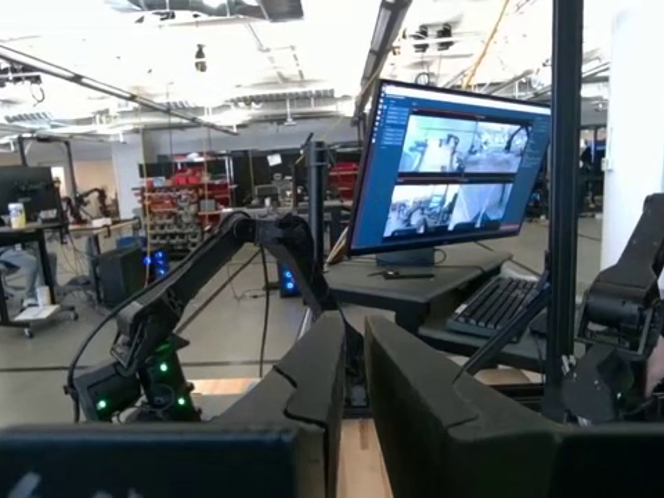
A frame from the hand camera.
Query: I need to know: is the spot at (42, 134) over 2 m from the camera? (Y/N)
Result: Y
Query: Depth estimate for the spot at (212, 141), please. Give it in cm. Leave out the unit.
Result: 476.1
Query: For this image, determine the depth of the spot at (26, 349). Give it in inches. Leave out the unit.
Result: 110.8
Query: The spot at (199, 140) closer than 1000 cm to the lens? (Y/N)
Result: Y
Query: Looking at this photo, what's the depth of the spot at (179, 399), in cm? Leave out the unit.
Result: 56.2
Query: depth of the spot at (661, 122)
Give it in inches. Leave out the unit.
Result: 124.4
